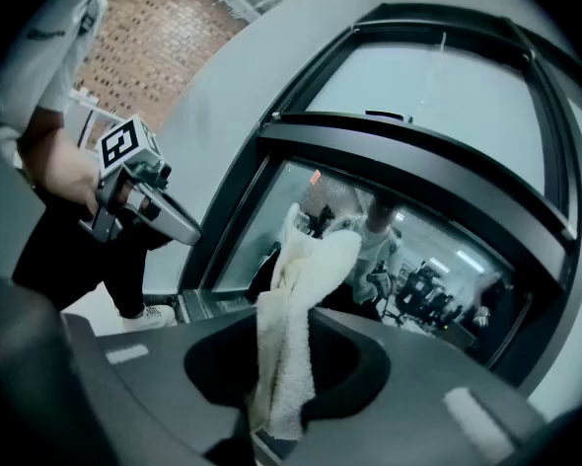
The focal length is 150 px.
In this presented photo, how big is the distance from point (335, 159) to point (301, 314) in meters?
0.400

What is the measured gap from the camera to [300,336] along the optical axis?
0.088 meters

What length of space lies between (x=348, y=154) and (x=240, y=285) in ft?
2.823

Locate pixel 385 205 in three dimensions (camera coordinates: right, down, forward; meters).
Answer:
(0.249, -0.071, 0.352)

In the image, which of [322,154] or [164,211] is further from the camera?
[322,154]

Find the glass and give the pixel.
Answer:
(261, 237)

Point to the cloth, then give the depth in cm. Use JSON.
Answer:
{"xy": [295, 315], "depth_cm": 9.3}

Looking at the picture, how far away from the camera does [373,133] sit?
293mm

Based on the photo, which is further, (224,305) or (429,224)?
(224,305)

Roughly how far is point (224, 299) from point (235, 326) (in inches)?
33.06

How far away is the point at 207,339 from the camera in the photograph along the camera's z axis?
0.174 feet

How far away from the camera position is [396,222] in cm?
34.6

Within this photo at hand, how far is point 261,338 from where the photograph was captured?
8.4 cm

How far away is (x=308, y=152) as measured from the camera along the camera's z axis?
0.433m

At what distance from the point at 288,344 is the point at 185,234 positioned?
161mm

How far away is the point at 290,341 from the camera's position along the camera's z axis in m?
0.087

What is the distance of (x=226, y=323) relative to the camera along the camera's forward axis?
6.9 centimetres

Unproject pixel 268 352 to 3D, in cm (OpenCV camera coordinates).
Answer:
(-1.5, 8.1, 8.5)
